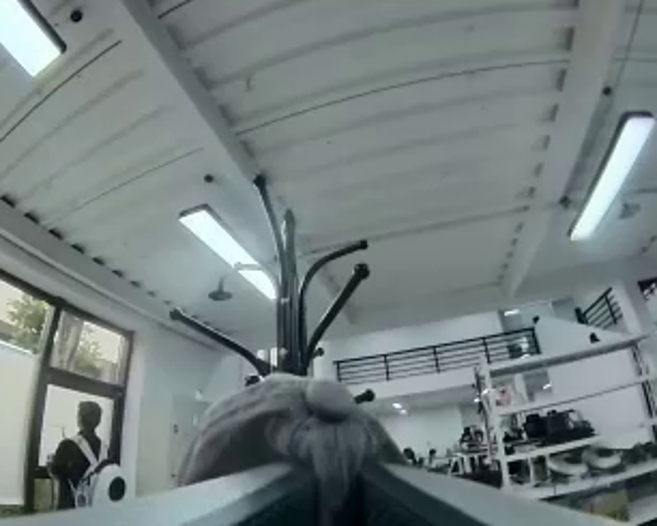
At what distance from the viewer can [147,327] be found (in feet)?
10.042

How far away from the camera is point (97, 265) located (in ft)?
8.492

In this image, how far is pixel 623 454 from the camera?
1946mm

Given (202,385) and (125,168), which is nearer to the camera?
(125,168)

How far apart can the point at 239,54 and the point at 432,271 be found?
2499 mm

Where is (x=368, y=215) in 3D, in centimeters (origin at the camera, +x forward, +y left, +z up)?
(239.6, -29.2, 35.4)

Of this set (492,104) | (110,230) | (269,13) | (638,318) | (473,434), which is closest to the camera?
(269,13)

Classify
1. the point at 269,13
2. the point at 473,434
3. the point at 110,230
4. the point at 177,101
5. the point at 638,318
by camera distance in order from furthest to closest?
the point at 473,434, the point at 638,318, the point at 110,230, the point at 177,101, the point at 269,13

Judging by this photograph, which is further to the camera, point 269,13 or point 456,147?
point 456,147

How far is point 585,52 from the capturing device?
121.0cm

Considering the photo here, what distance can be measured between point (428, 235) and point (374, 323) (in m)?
1.477

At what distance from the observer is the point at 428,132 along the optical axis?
1784mm

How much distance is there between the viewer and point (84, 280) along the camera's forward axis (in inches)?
96.30

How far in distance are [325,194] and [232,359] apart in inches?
117.50

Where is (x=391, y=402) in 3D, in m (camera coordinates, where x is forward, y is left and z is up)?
(5.916, -1.239, -2.742)

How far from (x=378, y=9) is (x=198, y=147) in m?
1.165

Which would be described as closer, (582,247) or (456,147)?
(456,147)

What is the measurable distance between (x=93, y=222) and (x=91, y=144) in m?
0.759

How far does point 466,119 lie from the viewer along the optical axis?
1698mm

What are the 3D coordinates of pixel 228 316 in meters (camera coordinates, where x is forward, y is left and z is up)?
(3.666, 1.168, -0.610)

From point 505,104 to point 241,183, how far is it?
154.7 cm

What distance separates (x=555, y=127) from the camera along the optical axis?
168.0 cm

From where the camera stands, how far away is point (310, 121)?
1.710 m
